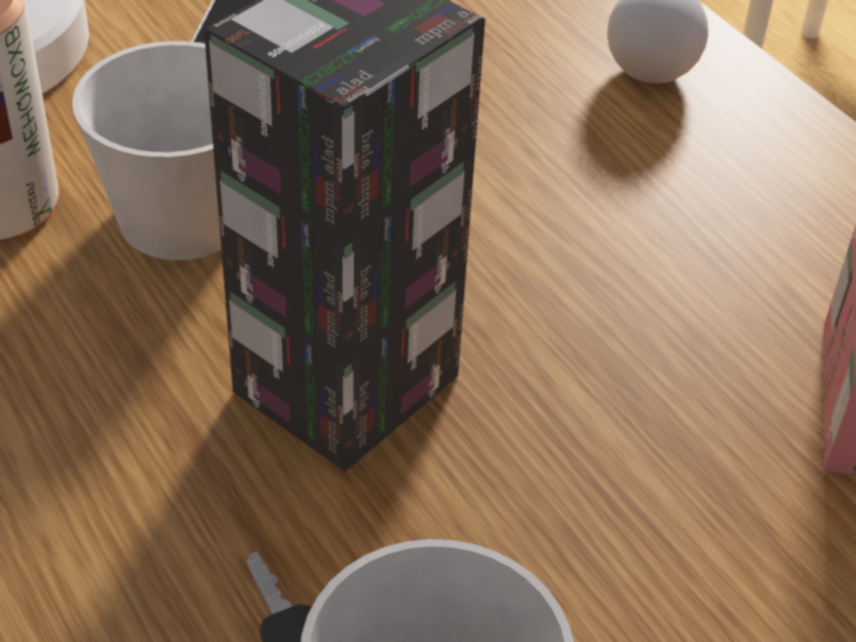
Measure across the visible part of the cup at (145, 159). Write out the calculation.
True span ≈ 10.3 cm
Edges: (136, 46), (153, 256)
Span in pixels = √((153 − 136)² + (256 − 46)²) = 211 px
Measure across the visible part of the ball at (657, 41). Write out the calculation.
True span ≈ 5.5 cm
Edges: (608, 41), (707, 41)
Span in pixels = 707 − 608 = 99 px
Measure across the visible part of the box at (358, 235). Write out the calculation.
True span ≈ 10.2 cm
Edges: (220, 235), (468, 235)
Span in pixels = 468 − 220 = 248 px
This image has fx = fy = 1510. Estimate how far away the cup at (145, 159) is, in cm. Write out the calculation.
Depth = focal length × true span ÷ span in pixels = 1510 × 10.3 ÷ 211 = 73.7 cm
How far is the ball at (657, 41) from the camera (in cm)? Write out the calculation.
Depth = focal length × true span ÷ span in pixels = 1510 × 5.5 ÷ 99 = 83.9 cm
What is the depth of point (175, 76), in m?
0.748
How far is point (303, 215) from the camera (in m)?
0.564
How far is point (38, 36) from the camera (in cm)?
81.0
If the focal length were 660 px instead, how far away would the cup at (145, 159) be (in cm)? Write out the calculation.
Depth = focal length × true span ÷ span in pixels = 660 × 10.3 ÷ 211 = 32.2 cm
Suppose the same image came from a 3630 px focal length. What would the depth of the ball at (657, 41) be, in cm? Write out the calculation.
Depth = focal length × true span ÷ span in pixels = 3630 × 5.5 ÷ 99 = 201.7 cm
